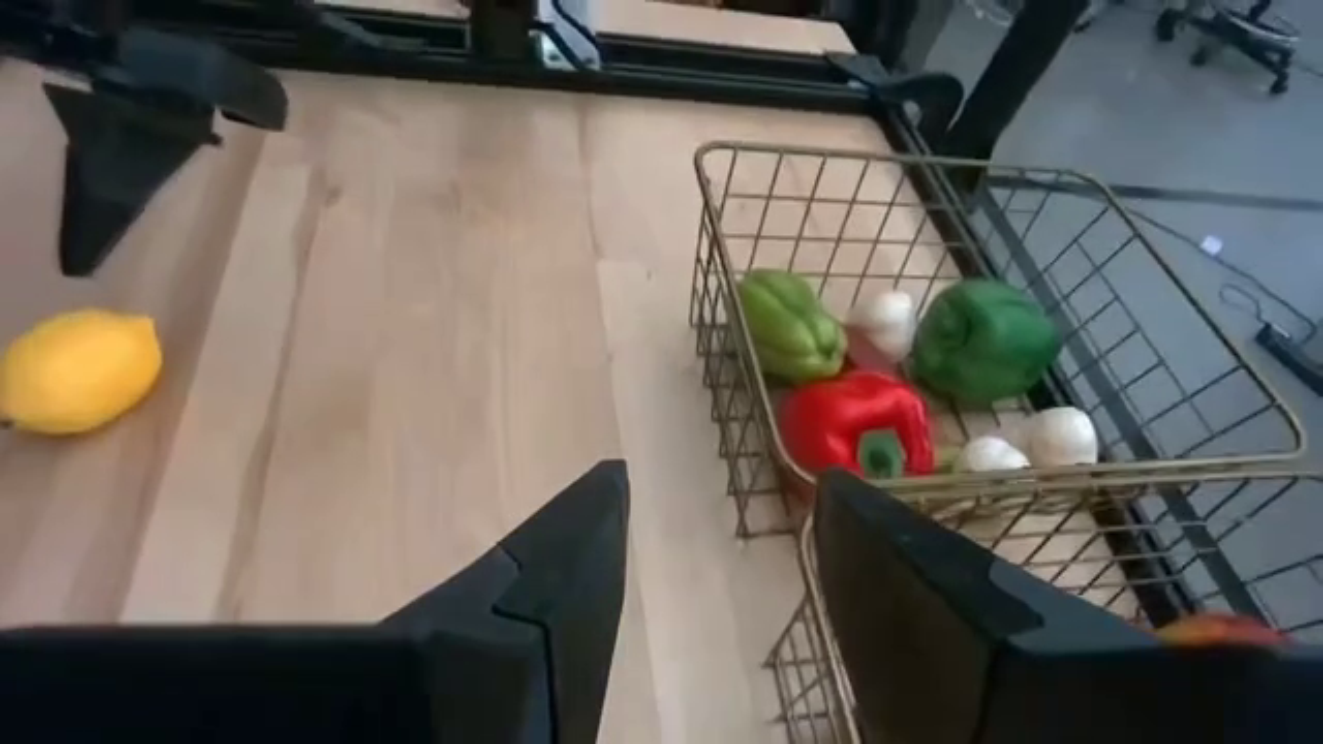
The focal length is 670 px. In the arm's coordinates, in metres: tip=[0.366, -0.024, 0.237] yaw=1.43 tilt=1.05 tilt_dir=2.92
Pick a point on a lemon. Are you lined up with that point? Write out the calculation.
Lemon: at (79, 364)
Spot straight below the gripper: below the image
Error right in the image ≈ -0.266 m
Error up in the image ≈ 0.147 m
Image right, in the arm's axes = (cos(yaw), sin(yaw)) = (cos(1.43), sin(1.43)) = (0.140, 0.990)
Image up, in the arm's axes = (-sin(yaw), cos(yaw)) = (-0.990, 0.140)
Move = error right × image right + error up × image up = -0.266 × (0.140, 0.990) + 0.147 × (-0.990, 0.140) = (-0.183, -0.243) m
Target = tip + move = (0.366, -0.024) + (-0.183, -0.243) = (0.183, -0.267) m
Length of the move = √((-0.183)² + (-0.243)²) = 0.304 m
Lined up (within 0.02 m)? 0.304 ≥ 0.02, so no
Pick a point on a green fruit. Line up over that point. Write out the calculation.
Green fruit: at (796, 333)
Spot straight below the gripper: below the image
Error right in the image ≈ 0.085 m
Error up in the image ≈ 0.196 m
Image right, in the arm's axes = (cos(yaw), sin(yaw)) = (cos(1.43), sin(1.43)) = (0.140, 0.990)
Image up, in the arm's axes = (-sin(yaw), cos(yaw)) = (-0.990, 0.140)
Move = error right × image right + error up × image up = 0.085 × (0.140, 0.990) + 0.196 × (-0.990, 0.140) = (-0.182, 0.112) m
Target = tip + move = (0.366, -0.024) + (-0.182, 0.112) = (0.184, 0.088) m
Length of the move = √((-0.182)² + 0.112²) = 0.214 m
Lined up already (within 0.02 m)? 0.214 ≥ 0.02, so no
